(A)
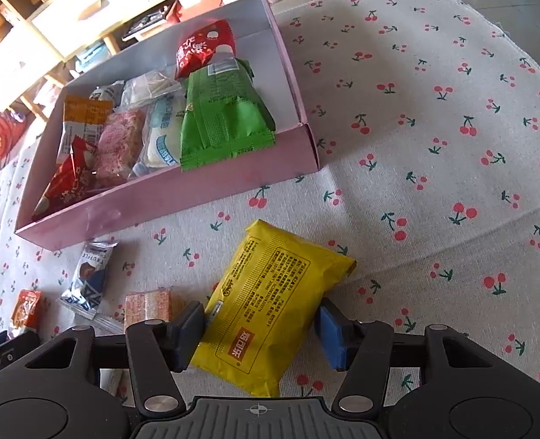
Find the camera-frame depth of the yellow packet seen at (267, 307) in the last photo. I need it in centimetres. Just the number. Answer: 12.8
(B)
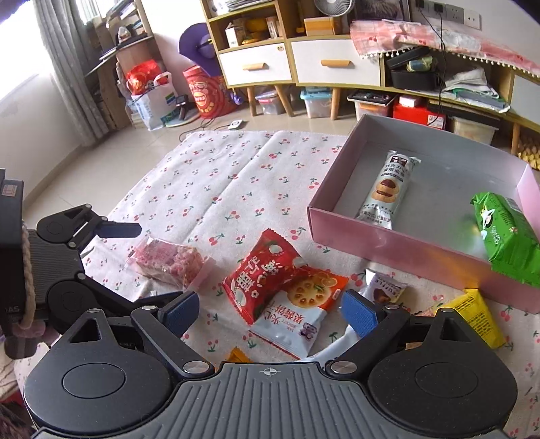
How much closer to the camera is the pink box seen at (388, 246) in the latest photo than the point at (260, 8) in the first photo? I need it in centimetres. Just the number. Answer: 9.7
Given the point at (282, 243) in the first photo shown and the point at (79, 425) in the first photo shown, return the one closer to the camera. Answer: point at (79, 425) in the first photo shown
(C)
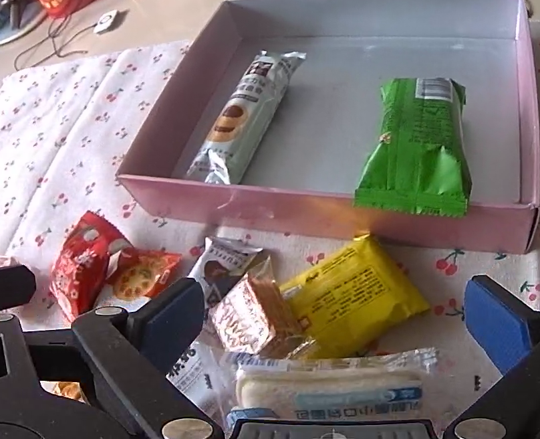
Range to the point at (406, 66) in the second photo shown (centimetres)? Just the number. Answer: 67.1
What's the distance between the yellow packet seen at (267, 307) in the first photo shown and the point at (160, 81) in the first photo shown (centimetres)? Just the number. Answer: 19.4
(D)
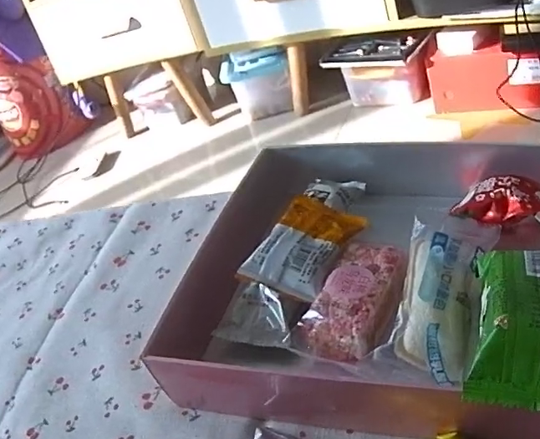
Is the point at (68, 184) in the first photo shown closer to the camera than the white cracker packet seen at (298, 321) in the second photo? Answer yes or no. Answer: No.
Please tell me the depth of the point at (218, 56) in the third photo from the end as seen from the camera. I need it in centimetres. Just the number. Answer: 99.9
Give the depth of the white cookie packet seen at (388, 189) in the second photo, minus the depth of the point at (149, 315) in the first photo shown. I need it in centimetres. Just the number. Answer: 3.7
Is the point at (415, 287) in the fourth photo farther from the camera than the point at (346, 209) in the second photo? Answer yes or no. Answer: Yes.
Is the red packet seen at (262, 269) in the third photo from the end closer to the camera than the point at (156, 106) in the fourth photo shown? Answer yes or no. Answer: Yes.
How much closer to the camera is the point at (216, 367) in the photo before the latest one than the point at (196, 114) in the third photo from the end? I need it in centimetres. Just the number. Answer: 119.9
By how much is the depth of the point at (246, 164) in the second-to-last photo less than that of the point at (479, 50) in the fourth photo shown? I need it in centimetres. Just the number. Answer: 71.7
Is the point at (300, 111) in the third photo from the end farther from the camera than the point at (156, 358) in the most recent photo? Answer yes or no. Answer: Yes.
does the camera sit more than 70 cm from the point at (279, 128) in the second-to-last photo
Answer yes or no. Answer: No.
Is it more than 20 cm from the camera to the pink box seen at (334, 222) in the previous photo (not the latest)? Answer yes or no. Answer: Yes.
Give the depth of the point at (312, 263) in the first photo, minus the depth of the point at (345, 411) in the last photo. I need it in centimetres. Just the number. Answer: -15.3
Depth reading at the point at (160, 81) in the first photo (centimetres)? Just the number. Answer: 23.1
